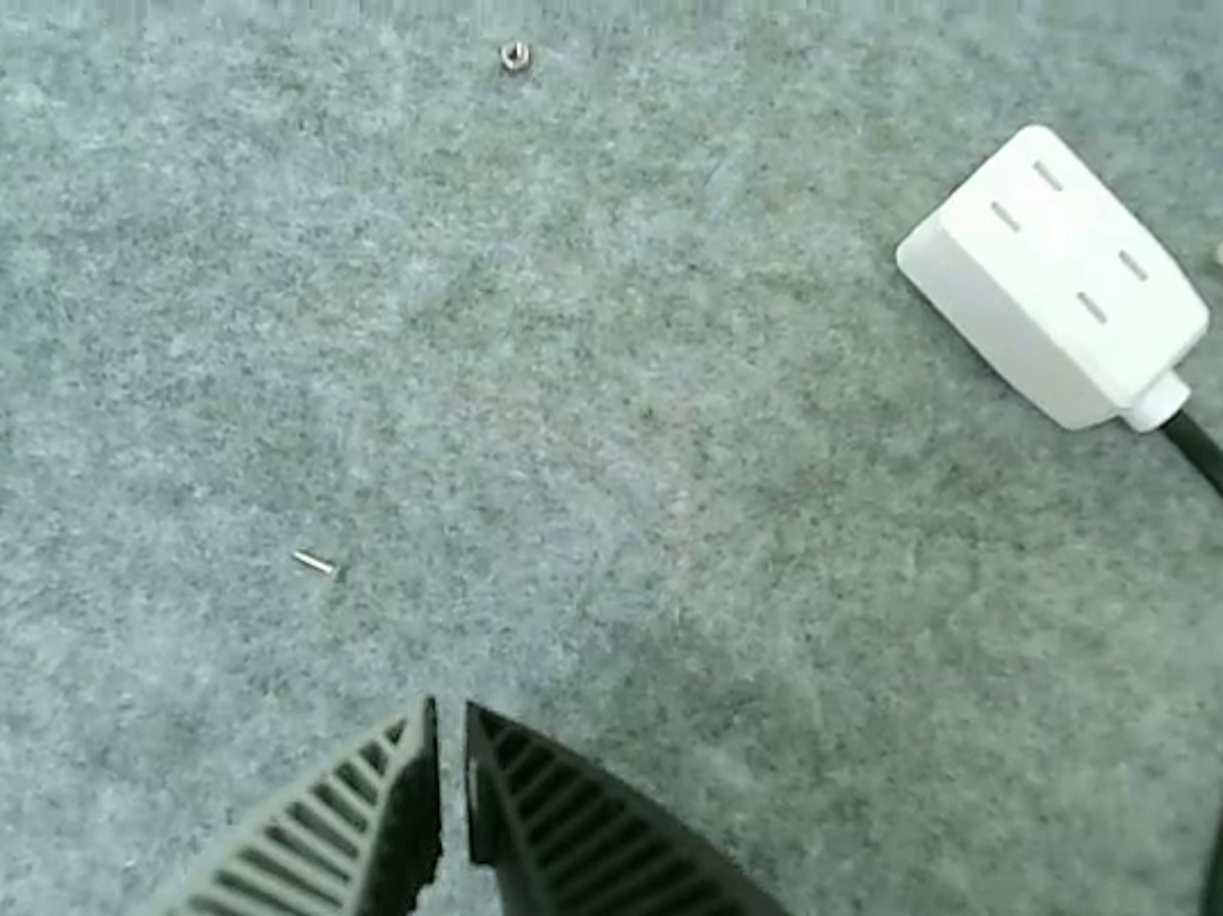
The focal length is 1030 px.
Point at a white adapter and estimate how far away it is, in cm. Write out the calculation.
Pixel: (1035, 260)
Opposite edges: (961, 187), (1180, 406)
Span in the image = √((1180 - 961)² + (406 - 187)²) = 310 px
Real span ≈ 5.0 cm
Distance = focal length × real span / span in the image = 1030 × 5.0 / 310 = 16.6 cm
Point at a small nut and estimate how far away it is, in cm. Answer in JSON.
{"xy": [513, 55], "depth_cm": 18.2}
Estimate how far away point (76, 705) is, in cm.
15.8
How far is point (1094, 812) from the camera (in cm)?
16.5
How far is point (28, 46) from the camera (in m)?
0.177
